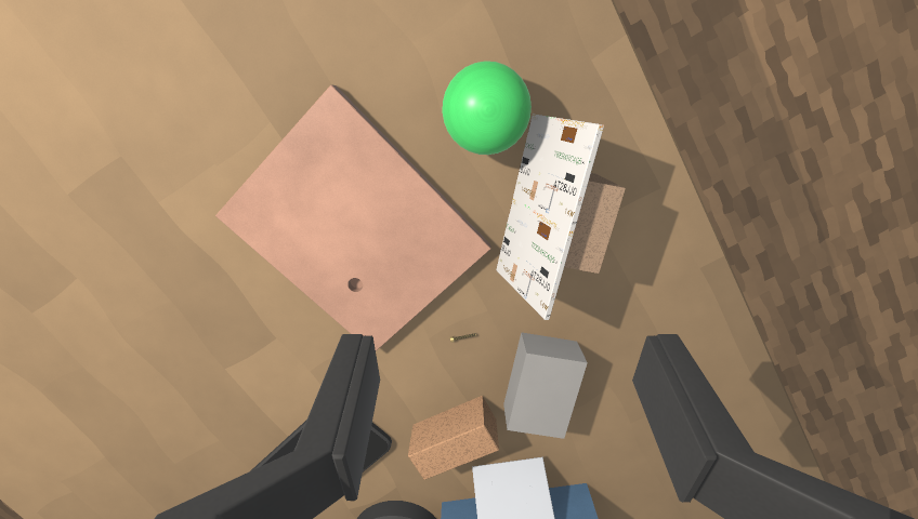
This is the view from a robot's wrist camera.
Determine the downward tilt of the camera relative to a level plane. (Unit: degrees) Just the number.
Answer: 71
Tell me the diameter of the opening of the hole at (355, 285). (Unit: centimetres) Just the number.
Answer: 1.2
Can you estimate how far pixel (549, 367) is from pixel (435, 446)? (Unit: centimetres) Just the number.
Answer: 11.3
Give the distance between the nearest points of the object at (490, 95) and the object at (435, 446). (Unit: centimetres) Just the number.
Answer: 20.9
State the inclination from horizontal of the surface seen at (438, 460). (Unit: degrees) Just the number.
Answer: 0
